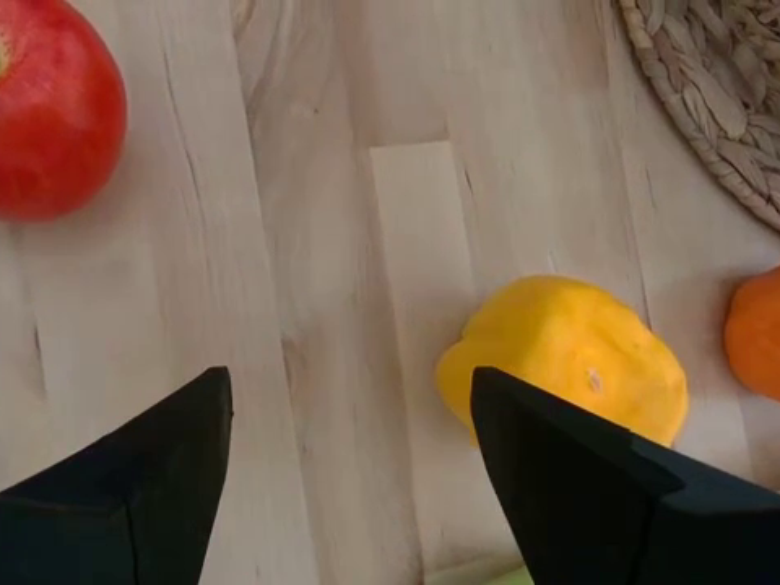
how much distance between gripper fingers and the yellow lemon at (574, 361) That's about 96 mm.
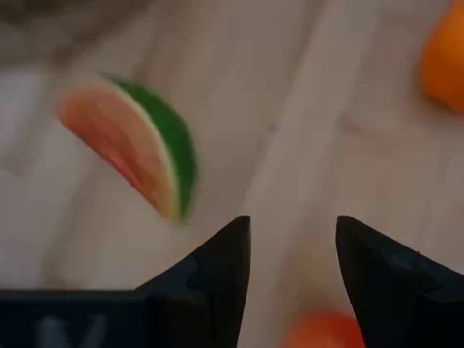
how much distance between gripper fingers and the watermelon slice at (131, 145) That's about 174 mm.
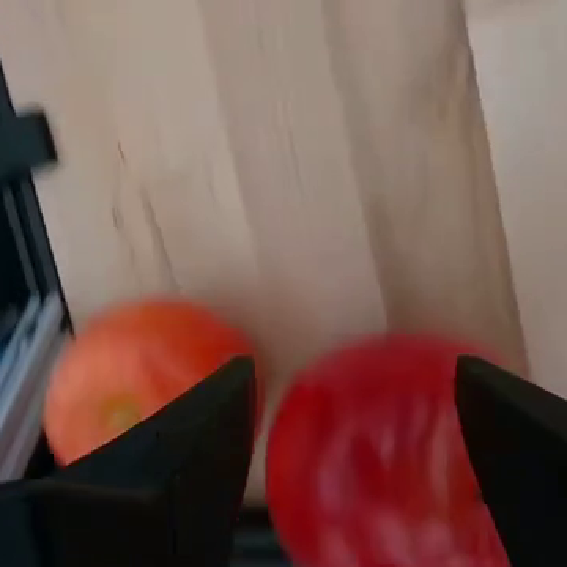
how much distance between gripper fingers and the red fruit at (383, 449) That's about 28 mm.
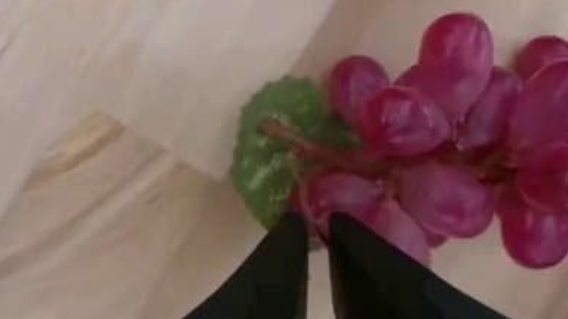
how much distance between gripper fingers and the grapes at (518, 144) That's about 49 mm.
